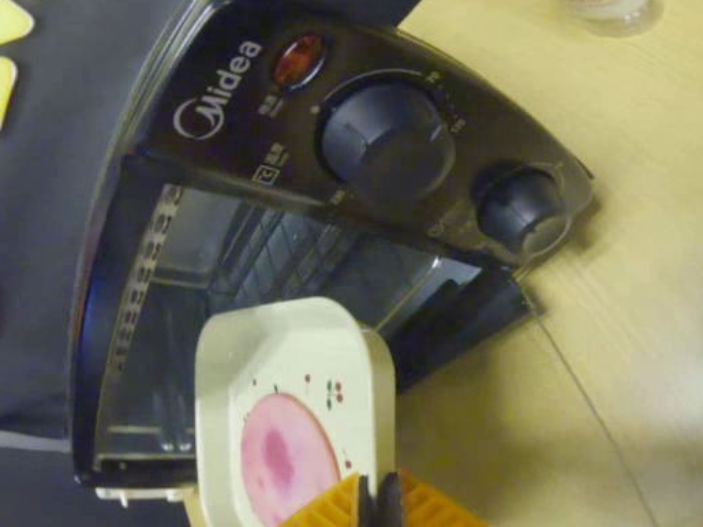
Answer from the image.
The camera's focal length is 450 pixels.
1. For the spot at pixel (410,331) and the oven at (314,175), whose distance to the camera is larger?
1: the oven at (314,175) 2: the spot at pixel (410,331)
2: the spot at pixel (410,331)
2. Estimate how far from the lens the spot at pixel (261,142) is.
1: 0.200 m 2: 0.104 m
2: 0.104 m
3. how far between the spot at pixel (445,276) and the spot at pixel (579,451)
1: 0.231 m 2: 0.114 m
2: 0.114 m
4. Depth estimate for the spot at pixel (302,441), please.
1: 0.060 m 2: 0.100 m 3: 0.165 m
3: 0.165 m
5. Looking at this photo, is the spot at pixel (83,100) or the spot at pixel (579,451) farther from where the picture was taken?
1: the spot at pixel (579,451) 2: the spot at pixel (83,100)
2: the spot at pixel (83,100)
